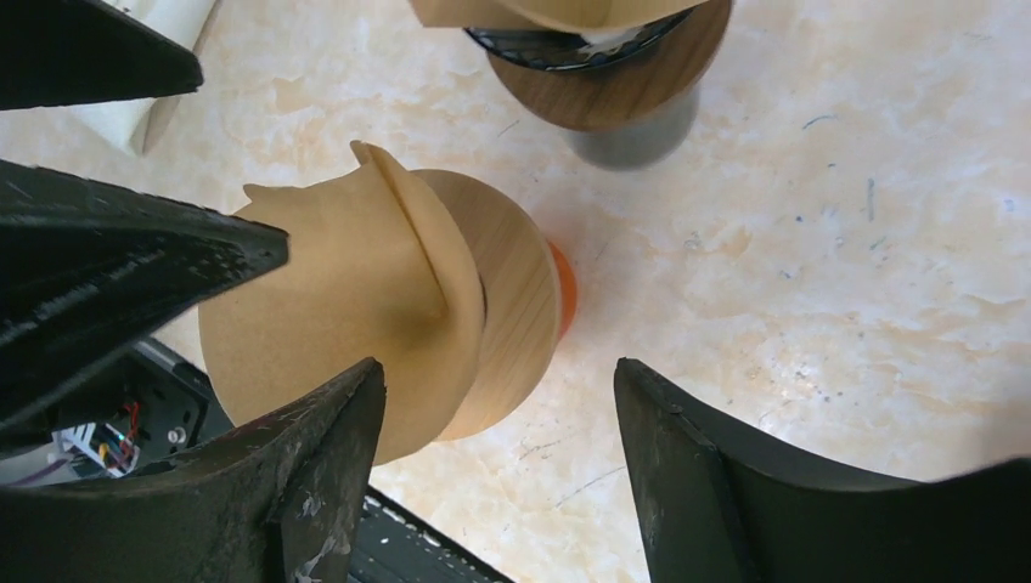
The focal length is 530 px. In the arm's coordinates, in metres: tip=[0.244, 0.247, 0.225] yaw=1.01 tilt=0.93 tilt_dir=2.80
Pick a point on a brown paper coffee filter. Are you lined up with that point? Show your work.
Brown paper coffee filter: pixel (302, 316)
Going straight down, the gripper lands at: (553, 350)
Error right in the image ≈ -0.084 m
Error up in the image ≈ 0.013 m
Image right, in the arm's axes = (cos(yaw), sin(yaw)) = (cos(1.01), sin(1.01)) = (0.532, 0.847)
Image up, in the arm's axes = (-sin(yaw), cos(yaw)) = (-0.847, 0.532)
Move = error right × image right + error up × image up = -0.084 × (0.532, 0.847) + 0.013 × (-0.847, 0.532) = (-0.056, -0.064) m
Goal = tip + move = (0.244, 0.247) + (-0.056, -0.064) = (0.188, 0.183) m
Distance to move = √((-0.056)² + (-0.064)²) = 0.085 m
Lined up (within 0.02 m)? 0.085 ≥ 0.02, so no
